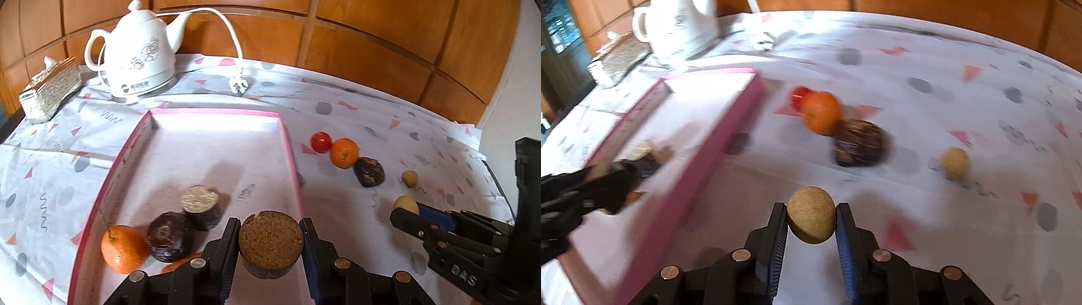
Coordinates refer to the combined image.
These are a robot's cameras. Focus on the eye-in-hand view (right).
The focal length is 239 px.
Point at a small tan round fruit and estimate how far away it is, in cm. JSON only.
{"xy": [811, 220], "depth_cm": 10.8}
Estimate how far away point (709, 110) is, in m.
0.275
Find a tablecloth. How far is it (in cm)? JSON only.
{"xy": [951, 224], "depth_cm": 14.9}
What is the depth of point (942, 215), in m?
0.156
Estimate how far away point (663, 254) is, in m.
0.150
